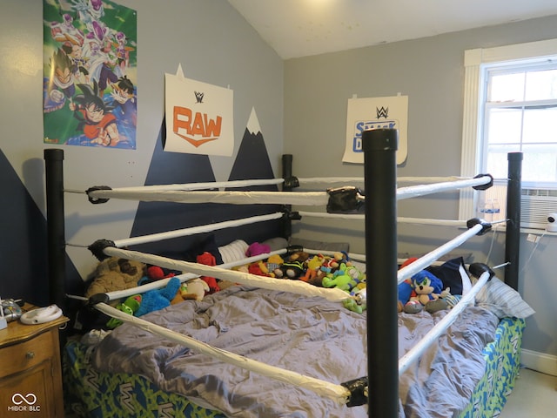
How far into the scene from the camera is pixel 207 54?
8.17ft

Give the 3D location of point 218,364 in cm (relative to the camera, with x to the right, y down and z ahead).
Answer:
(-20, 51, 141)

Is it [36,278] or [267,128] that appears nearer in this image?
[36,278]

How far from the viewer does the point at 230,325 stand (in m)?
1.76

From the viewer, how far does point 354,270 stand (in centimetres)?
238

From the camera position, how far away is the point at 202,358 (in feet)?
4.76

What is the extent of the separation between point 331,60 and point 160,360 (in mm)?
2173

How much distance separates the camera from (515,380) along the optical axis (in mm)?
2197

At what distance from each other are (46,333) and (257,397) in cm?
77

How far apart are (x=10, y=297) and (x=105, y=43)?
1177mm

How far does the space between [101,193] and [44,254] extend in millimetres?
424

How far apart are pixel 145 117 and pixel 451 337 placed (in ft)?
5.66

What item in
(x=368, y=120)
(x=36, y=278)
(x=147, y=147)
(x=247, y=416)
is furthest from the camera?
(x=368, y=120)

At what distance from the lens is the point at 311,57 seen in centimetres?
291

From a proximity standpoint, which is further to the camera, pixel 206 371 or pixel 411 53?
pixel 411 53

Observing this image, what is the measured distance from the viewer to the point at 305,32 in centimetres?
271

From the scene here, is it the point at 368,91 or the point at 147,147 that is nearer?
the point at 147,147

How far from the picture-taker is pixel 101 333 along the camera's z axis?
1710 mm

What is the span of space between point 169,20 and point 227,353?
5.95 ft

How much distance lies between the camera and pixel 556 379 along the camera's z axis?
87.9 inches

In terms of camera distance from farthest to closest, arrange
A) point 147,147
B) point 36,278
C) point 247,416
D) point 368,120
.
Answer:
point 368,120 → point 147,147 → point 36,278 → point 247,416

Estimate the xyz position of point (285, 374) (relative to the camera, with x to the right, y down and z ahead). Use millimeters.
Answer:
(16, 398, 1036)

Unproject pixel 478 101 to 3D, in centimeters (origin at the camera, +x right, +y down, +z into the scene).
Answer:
(110, -59, 237)
